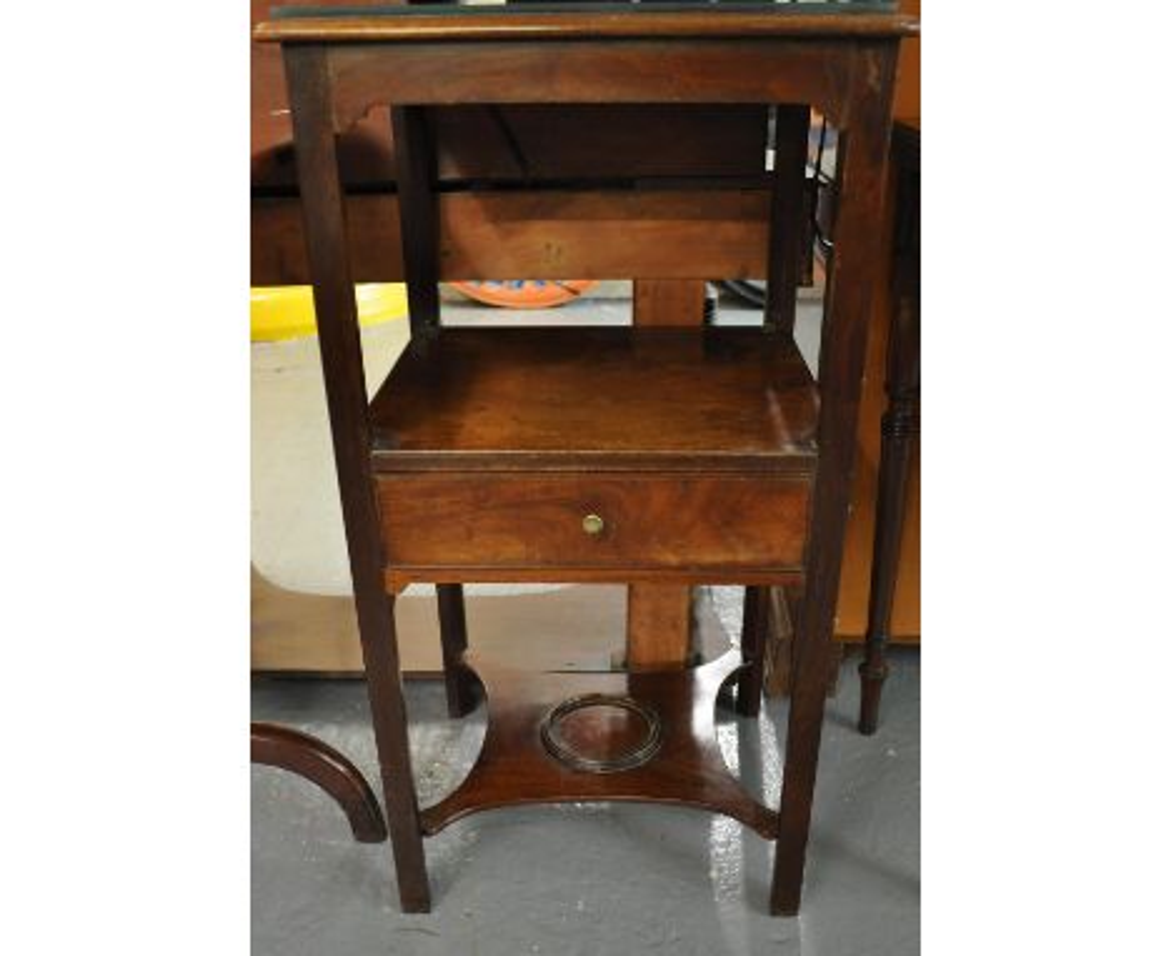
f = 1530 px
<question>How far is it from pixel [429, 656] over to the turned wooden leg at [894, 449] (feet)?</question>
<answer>approximately 2.3 feet</answer>
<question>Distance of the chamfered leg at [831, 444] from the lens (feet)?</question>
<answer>approximately 4.3 feet</answer>
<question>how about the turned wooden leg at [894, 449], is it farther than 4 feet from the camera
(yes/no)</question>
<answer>yes</answer>
